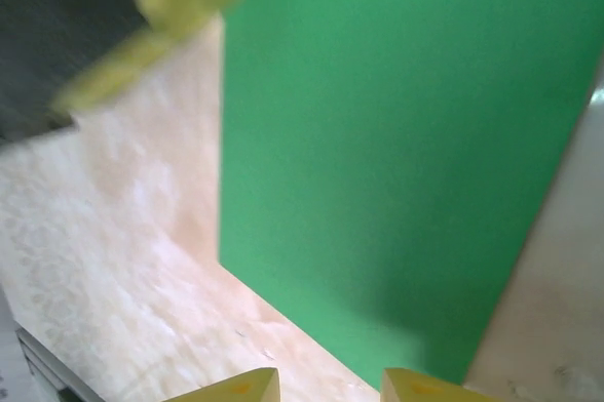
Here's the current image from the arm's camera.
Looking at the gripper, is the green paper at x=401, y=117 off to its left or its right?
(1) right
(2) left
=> 1
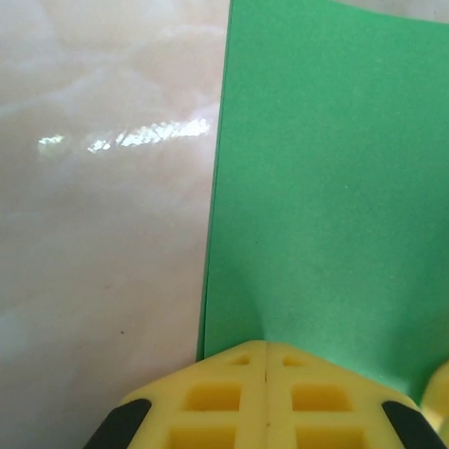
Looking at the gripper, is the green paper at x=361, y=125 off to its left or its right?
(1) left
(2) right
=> 2
